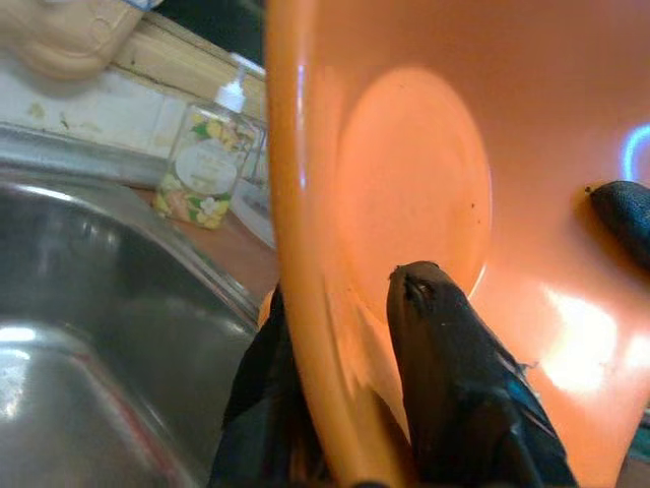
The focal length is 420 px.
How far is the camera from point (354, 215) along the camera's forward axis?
0.106m

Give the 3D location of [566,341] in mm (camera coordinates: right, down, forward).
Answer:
(86, 34, 149)

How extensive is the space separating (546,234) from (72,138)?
1.448 ft

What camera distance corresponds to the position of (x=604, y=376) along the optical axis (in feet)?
0.472

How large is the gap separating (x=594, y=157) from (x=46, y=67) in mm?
429

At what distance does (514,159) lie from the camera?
0.504 ft

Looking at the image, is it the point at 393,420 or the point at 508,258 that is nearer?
the point at 393,420

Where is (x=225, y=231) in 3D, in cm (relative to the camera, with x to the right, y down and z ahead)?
(-12.1, -1.8, 46.9)

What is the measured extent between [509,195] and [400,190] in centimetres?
6.0

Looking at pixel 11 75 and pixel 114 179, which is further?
pixel 114 179

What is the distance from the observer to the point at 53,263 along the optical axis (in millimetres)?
357

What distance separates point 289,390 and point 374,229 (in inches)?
2.41

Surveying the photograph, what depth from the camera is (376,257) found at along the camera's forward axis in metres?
0.113

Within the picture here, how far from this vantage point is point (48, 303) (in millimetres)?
369

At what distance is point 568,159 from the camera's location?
0.158 meters

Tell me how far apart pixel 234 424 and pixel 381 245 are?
6.8cm

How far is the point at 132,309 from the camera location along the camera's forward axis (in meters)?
0.370

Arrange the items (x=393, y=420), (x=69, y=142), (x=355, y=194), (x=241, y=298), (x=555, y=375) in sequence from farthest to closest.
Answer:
(x=69, y=142)
(x=241, y=298)
(x=555, y=375)
(x=355, y=194)
(x=393, y=420)

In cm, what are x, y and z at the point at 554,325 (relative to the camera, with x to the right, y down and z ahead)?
(8.3, 2.9, 15.2)

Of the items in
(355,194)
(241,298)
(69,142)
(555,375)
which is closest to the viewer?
(355,194)

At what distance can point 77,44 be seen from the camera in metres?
0.366

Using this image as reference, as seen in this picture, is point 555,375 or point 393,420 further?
point 555,375
